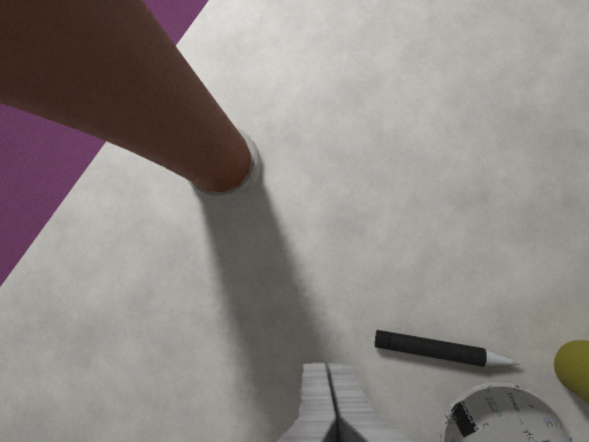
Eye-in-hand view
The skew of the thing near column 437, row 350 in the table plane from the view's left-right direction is 9°.
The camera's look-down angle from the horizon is 79°.
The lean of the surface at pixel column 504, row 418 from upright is 90°.
